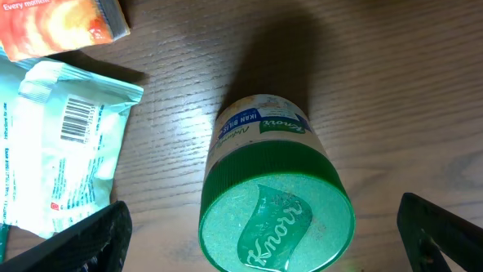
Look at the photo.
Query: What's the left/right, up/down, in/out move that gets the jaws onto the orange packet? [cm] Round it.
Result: 9cm to the left, 7cm up, 5cm forward
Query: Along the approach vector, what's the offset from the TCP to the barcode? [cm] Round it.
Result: approximately 6cm
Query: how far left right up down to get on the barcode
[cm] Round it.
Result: 10cm to the left, 2cm up
